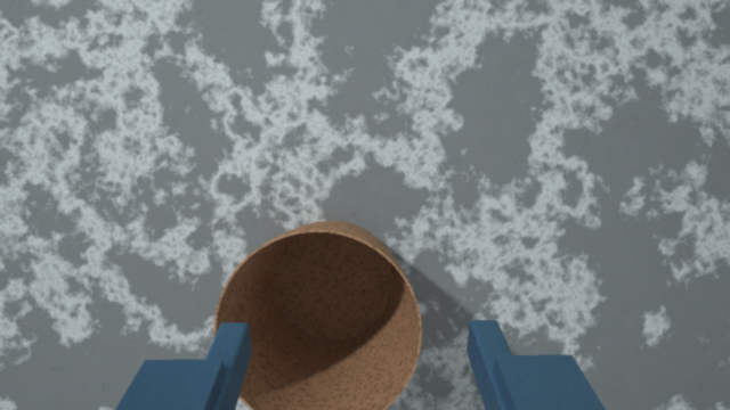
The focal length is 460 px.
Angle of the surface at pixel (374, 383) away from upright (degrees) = 2
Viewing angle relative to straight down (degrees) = 3
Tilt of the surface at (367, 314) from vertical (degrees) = 90
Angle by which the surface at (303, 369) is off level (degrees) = 87
